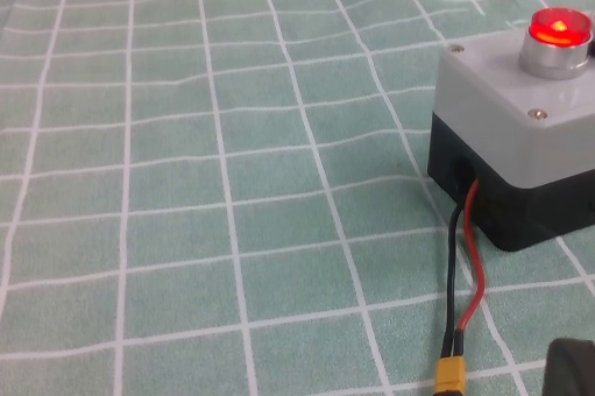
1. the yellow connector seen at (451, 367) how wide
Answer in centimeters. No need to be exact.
about 1cm
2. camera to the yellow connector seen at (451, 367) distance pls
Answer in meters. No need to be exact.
about 0.25m
